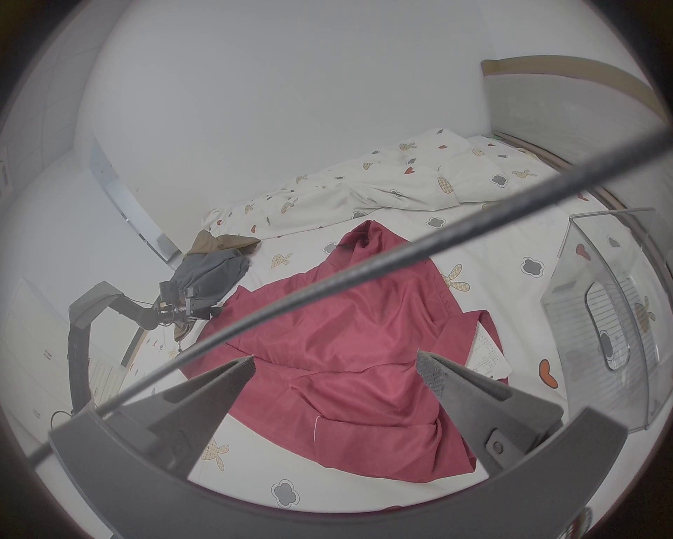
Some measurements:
### What depth would a depth sensor at the camera report for the spot at 377,238? Tell me briefly.
Around 13.7 inches.

### What depth would a depth sensor at the camera report for the spot at 363,360? Tell me briefly.
Around 9.6 inches.

### What depth would a depth sensor at the camera report for the spot at 271,333? Tell me briefly.
Around 13.8 inches.

### What depth would a depth sensor at the camera report for the spot at 288,131? Tell me briefly.
Around 32.6 inches.

### What depth would a depth sensor at the camera report for the spot at 344,337? Tell me briefly.
Around 11.3 inches.

### What depth would a depth sensor at the camera report for the spot at 357,311? Tell me briefly.
Around 12.4 inches.

### How much is the distance from the spot at 377,238 to the spot at 271,333? Tell me briefly.
The distance is about 11.3 inches.

